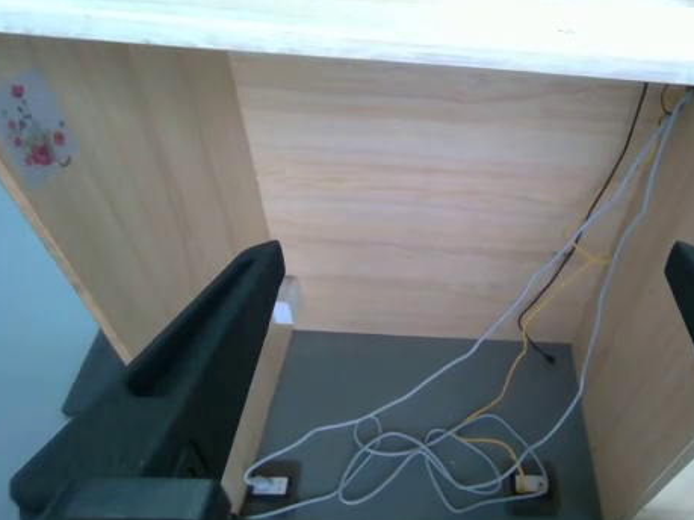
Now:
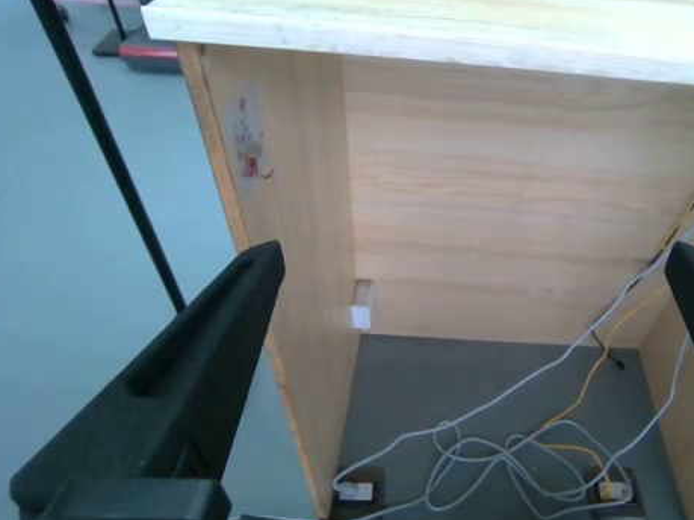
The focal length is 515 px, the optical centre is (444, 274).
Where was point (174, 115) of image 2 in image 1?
hidden
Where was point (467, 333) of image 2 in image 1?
[398, 328]
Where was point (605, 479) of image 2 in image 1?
[519, 472]
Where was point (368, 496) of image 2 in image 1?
[282, 490]
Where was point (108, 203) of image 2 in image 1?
hidden
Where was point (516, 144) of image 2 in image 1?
[412, 138]
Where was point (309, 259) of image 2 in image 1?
[170, 248]
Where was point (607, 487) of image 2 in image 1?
[522, 480]
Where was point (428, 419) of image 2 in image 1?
[351, 413]
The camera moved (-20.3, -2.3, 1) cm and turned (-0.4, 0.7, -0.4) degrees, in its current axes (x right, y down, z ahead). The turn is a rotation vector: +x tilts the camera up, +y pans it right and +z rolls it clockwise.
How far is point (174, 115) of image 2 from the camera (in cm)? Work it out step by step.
In image 1: hidden, so can't triangulate
Depth ≈ 208.1 cm
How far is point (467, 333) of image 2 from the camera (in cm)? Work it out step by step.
In image 1: (398, 328)
Lens distortion: small
Corrected for the turn = (398, 328) rotated by (0.4, -0.7, 0.4) degrees = (391, 324)
Parallax in x = 391 - 467 = -76 px
Pixels from centre = 391 - 444 = -53 px
Depth = (focal length * move right - pixels from centre * move ahead) / parallax = (515 * (-20.3) - (-53) * 1) / (-76) = (-10454.5 - (-53)) / (-76) = -10401.5 / (-76) = 136.9 cm
